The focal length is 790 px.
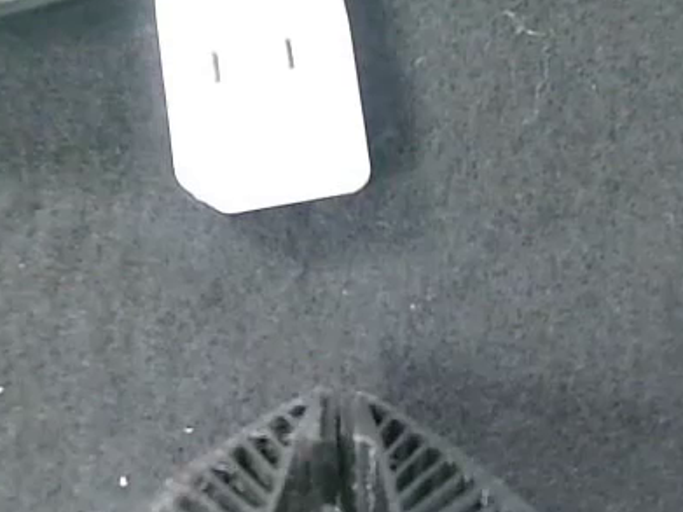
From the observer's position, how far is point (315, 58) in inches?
5.53

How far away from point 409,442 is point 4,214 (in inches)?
3.89

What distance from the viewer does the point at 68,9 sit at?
17.0 cm

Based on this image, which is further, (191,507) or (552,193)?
(552,193)

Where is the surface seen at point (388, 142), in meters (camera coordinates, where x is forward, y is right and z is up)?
(0.157, 0.009, 0.022)

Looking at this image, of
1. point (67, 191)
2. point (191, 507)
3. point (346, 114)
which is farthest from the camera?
point (67, 191)

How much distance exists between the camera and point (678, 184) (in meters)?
0.149

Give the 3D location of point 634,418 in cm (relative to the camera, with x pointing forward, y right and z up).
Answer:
(14.2, 5.4, -3.0)

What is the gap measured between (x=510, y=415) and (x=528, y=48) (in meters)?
0.072

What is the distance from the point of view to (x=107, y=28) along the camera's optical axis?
16.9cm

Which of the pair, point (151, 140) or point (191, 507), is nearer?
point (191, 507)

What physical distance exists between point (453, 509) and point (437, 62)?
93 millimetres

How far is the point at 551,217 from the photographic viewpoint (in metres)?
0.151

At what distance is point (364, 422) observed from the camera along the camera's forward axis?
0.121m

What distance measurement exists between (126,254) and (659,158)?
10.6 cm

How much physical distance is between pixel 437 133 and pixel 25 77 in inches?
3.36

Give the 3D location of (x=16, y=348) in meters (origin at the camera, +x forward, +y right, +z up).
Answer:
(0.160, -0.064, -0.018)

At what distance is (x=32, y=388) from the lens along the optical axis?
0.158 m

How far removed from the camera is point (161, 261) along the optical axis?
159 millimetres

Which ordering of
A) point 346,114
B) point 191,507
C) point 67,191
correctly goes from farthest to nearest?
point 67,191, point 346,114, point 191,507

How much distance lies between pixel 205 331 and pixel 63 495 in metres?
0.039

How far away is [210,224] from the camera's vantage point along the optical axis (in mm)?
160
